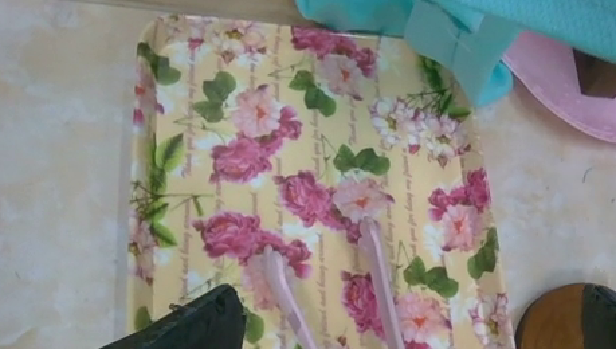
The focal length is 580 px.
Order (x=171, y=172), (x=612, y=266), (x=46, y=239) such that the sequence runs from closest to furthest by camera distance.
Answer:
(x=46, y=239)
(x=171, y=172)
(x=612, y=266)

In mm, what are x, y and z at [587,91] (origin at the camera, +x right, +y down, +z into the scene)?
(216, -65, 427)

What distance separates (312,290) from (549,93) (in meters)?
0.235

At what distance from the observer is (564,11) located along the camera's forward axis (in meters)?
0.116

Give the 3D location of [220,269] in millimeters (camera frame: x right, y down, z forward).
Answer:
(-47, 53, 332)

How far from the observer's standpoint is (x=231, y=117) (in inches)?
14.61

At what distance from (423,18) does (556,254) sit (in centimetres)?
18.8

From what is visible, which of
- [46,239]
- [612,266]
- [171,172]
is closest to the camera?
[46,239]

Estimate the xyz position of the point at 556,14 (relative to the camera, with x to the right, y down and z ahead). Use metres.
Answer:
(0.052, -0.034, 0.117)

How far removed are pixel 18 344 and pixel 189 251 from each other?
91mm

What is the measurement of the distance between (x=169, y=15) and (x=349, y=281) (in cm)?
19.3

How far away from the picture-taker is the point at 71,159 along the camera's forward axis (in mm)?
348

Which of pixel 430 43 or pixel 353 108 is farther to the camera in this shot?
pixel 353 108

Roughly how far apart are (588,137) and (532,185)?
7.3cm

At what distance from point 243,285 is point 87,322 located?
7.9cm

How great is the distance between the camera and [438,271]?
13.84 inches

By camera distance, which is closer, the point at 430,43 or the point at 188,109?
the point at 430,43

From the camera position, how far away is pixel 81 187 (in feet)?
1.122

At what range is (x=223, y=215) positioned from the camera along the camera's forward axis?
1.130 feet

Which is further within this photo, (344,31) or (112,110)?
(344,31)

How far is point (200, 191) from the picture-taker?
0.349m

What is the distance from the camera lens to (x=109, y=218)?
0.338 m

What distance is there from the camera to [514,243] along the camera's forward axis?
374 mm
